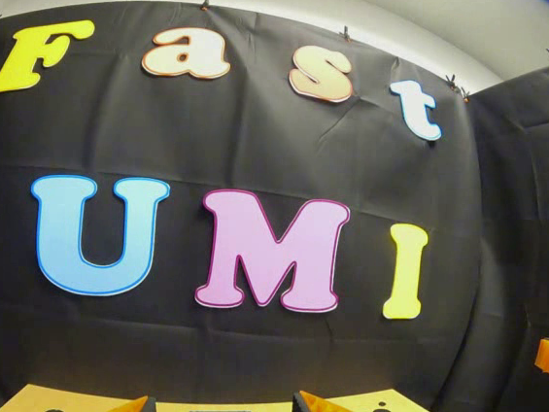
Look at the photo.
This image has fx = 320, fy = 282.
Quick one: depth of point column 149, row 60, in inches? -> Roughly 30.2 in
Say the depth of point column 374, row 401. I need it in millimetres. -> Roughly 743 mm
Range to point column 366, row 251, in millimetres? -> Roughly 811 mm
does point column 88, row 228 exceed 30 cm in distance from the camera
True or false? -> True
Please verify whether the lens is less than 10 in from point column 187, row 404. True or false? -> False
